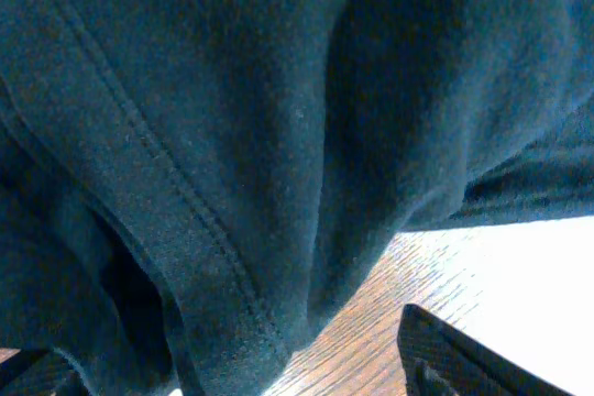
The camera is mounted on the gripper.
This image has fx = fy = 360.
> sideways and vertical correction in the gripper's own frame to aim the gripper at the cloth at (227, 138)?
left by 0.006 metres, up by 0.046 metres
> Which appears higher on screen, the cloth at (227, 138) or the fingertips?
the cloth at (227, 138)
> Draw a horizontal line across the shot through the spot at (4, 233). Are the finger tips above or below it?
below
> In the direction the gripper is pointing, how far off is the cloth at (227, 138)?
0.017 metres
